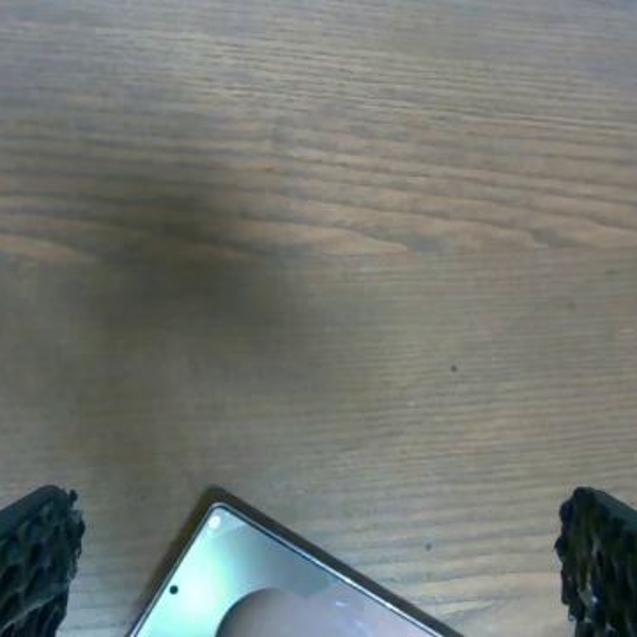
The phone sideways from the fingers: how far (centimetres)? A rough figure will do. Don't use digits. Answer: Three centimetres left.
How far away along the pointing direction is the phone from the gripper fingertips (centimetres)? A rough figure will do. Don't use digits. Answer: Ten centimetres.
